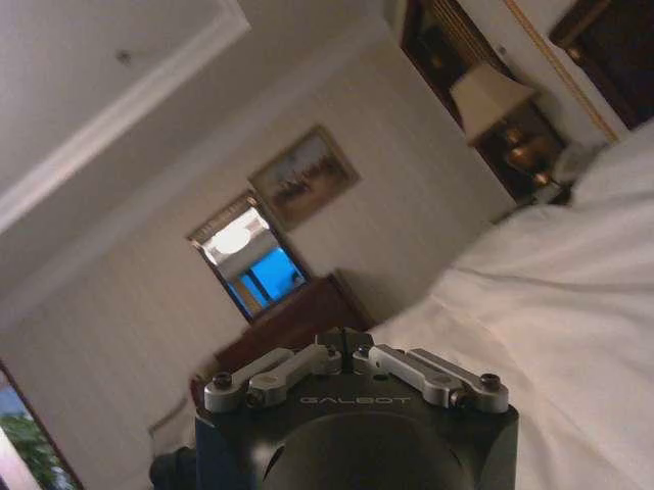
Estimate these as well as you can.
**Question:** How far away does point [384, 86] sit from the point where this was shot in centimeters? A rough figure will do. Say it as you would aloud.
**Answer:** Three hundred forty-four centimetres.

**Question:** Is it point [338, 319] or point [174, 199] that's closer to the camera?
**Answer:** Point [338, 319].

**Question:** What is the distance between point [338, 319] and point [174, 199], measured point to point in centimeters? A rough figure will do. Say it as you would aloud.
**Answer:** One hundred eighty-nine centimetres.

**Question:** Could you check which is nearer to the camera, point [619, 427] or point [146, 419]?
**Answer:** Point [619, 427].

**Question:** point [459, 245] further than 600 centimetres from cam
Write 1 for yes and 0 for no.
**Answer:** 0

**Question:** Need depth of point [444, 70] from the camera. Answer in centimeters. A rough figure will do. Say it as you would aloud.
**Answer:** Three hundred twenty-five centimetres.

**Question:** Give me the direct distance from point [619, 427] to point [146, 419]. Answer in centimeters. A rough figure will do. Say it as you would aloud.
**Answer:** Four hundred fifteen centimetres.

